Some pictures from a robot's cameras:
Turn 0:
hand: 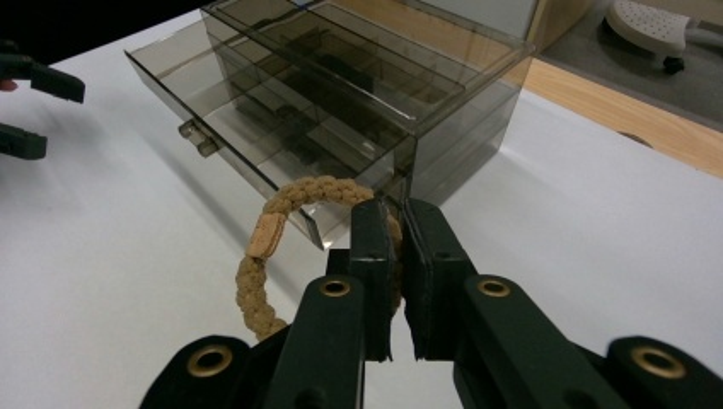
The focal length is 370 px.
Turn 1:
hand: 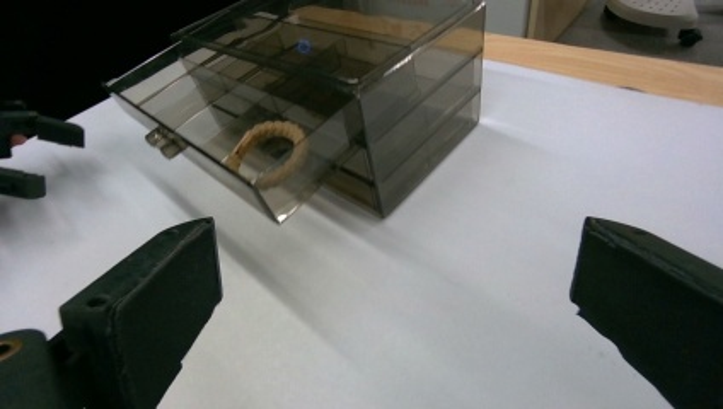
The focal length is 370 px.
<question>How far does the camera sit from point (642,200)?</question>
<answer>244 mm</answer>
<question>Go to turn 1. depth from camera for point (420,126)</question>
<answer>253 mm</answer>
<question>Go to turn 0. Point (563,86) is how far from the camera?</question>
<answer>427 mm</answer>
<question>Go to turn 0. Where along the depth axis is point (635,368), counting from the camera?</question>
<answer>53 mm</answer>
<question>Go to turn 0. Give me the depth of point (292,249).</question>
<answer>282 mm</answer>
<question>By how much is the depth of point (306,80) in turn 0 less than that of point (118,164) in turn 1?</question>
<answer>143 mm</answer>
